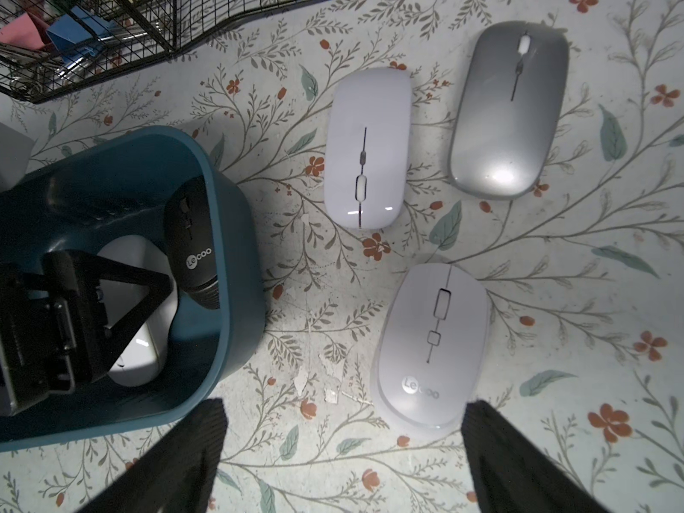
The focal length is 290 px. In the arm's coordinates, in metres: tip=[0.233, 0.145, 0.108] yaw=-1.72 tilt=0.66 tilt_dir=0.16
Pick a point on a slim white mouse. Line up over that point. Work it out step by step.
Slim white mouse: at (426, 367)
Where the gripper would land: (378, 365)
Offset right in the picture ≈ 0.027 m
Offset up in the picture ≈ 0.001 m
Picture right, in the arm's axes = (cos(yaw), sin(yaw)) = (cos(-1.72), sin(-1.72)) = (-0.149, -0.989)
Picture up, in the arm's axes = (-sin(yaw), cos(yaw)) = (0.989, -0.149)
Move = offset right × picture right + offset up × picture up = 0.027 × (-0.149, -0.989) + 0.001 × (0.989, -0.149) = (-0.003, -0.027) m
Target = tip + move = (0.233, 0.145) + (-0.003, -0.027) = (0.230, 0.118) m
Length of the move = √((-0.003)² + (-0.027)²) = 0.027 m
Already lined up (within 0.02 m)? 0.027 ≥ 0.02, so no
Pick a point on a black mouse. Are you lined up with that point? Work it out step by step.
Black mouse: at (186, 216)
Where the gripper would land: (378, 365)
Offset right in the picture ≈ -0.134 m
Offset up in the picture ≈ 0.089 m
Picture right, in the arm's axes = (cos(yaw), sin(yaw)) = (cos(-1.72), sin(-1.72)) = (-0.149, -0.989)
Picture up, in the arm's axes = (-sin(yaw), cos(yaw)) = (0.989, -0.149)
Move = offset right × picture right + offset up × picture up = -0.134 × (-0.149, -0.989) + 0.089 × (0.989, -0.149) = (0.108, 0.119) m
Target = tip + move = (0.233, 0.145) + (0.108, 0.119) = (0.341, 0.264) m
Length of the move = √(0.108² + 0.119²) = 0.161 m
Lined up (within 0.02 m)? 0.161 ≥ 0.02, so no
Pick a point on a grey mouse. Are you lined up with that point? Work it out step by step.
Grey mouse: at (517, 75)
Where the gripper would land: (378, 365)
Offset right in the picture ≈ 0.087 m
Offset up in the picture ≈ 0.162 m
Picture right, in the arm's axes = (cos(yaw), sin(yaw)) = (cos(-1.72), sin(-1.72)) = (-0.149, -0.989)
Picture up, in the arm's axes = (-sin(yaw), cos(yaw)) = (0.989, -0.149)
Move = offset right × picture right + offset up × picture up = 0.087 × (-0.149, -0.989) + 0.162 × (0.989, -0.149) = (0.147, -0.110) m
Target = tip + move = (0.233, 0.145) + (0.147, -0.110) = (0.380, 0.035) m
Length of the move = √(0.147² + (-0.110)²) = 0.184 m
Lined up (within 0.02 m)? 0.184 ≥ 0.02, so no
